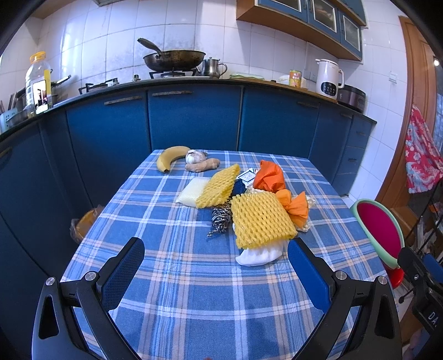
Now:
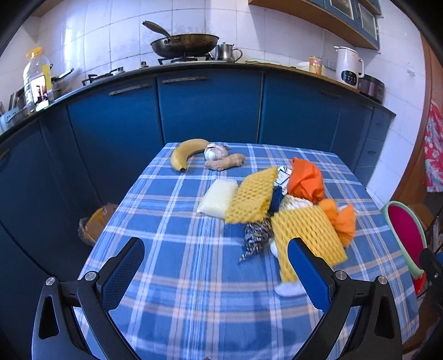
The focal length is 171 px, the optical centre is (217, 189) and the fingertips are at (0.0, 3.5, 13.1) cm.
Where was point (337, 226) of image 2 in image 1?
[291, 210]
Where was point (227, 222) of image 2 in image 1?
[198, 208]
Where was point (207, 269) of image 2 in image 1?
[181, 244]
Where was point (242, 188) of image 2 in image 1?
[211, 181]
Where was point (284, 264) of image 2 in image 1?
[240, 236]
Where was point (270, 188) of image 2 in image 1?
[231, 179]
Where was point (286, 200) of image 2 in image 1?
[247, 191]
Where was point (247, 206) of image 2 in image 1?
[213, 193]
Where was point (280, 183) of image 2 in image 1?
[246, 180]
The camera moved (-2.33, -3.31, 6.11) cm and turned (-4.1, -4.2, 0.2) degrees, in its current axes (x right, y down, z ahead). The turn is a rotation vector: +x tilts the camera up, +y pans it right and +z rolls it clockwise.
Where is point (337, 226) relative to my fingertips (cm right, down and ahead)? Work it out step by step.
Same point in image 1: (291, 210)
Lens distortion: too large to triangulate
Depth by eye ≈ 17.8 cm
Right of the camera ≈ 15.6 cm
Down from the camera ≈ 4.8 cm
Offset = (right, down, depth) − fingertips = (15.6, 4.8, 17.8) − (0.0, 3.5, 13.1) = (15.6, 1.3, 4.7) cm
Would closing now pinch that exact spot? no
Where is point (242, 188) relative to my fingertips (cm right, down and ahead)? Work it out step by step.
Same point in image 1: (211, 181)
Lens distortion: small
Corrected for the turn = (211, 181) rotated by (4.1, 4.2, -0.2) degrees = (223, 169)
Disparity in x = 223 − 242 = -19 px
Pixels from centre = 223 − 217 = 6 px
Depth = (focal length × move right − pixels from centre × move ahead) ÷ disparity = (171 × (-2.33) − 6 × 6.11) ÷ (-19) = (-398.43 − 36.66) ÷ (-19) = -435.09 ÷ (-19) = 22.9 cm
Right of the camera = (x − centre x) × depth ÷ focal length = (242 − 217) × 22.9 ÷ 171 = 3.3 cm
Down from the camera = (y − centre y) × depth ÷ focal length = (188 − 189) × 22.9 ÷ 171 = -0.1 cm
Offset = (right, down, depth) − fingertips = (3.3, -0.1, 22.9) − (0.0, 3.5, 13.1) = (3.3, -3.6, 9.8) cm
Would closing now pinch that exact spot? no
